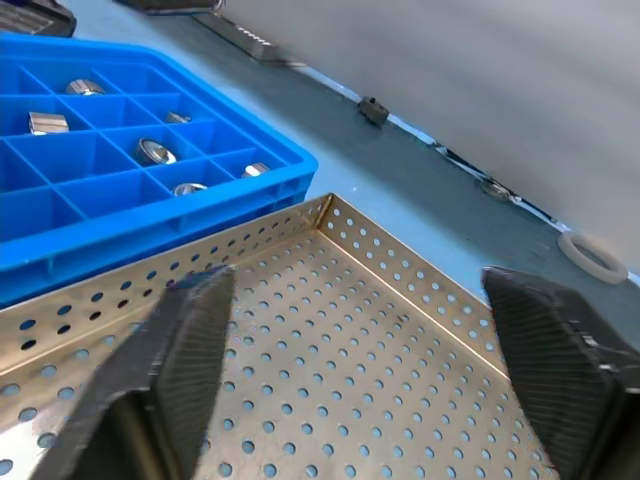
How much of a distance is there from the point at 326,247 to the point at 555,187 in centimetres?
41.9

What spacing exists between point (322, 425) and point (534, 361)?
158 mm

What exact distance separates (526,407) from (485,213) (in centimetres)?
49.7

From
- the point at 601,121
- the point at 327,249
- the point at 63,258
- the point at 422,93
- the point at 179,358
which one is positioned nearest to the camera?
the point at 179,358

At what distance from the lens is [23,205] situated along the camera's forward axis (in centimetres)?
20.6

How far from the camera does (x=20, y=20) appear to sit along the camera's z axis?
36.7 cm

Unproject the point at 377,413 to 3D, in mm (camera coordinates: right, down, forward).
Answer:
(37, 100, 229)

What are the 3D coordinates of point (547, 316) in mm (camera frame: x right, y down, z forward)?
(44, 14, 74)

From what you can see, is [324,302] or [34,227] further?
[324,302]

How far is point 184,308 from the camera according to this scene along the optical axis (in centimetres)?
7.4

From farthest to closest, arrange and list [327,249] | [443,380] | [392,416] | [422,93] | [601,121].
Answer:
[422,93]
[601,121]
[327,249]
[443,380]
[392,416]

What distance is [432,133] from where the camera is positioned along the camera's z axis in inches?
25.98

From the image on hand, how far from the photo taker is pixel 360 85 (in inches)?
27.31

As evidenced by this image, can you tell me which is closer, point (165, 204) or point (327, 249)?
point (165, 204)

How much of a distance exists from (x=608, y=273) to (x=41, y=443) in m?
0.604

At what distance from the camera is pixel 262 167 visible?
32.3 cm

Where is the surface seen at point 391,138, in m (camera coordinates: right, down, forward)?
(0.124, -0.167, 0.637)

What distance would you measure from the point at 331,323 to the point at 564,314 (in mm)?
207

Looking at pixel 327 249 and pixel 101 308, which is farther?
pixel 327 249

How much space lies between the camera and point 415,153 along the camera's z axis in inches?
24.62

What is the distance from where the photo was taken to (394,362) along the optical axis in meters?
0.265

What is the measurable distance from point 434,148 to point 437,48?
156 mm

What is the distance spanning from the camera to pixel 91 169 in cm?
28.2
